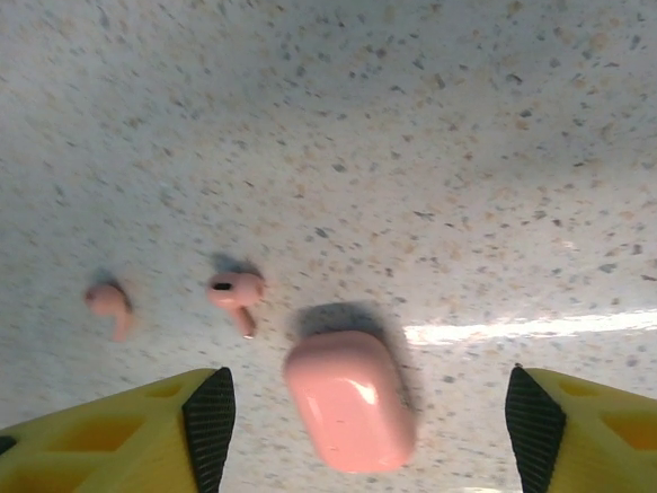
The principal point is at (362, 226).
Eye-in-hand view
Operator: The pink earbud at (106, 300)'s position minus the fingertip position, in camera axes x forward, y left, z up, units of mm: what is it?
Robot: [113, 122, 0]
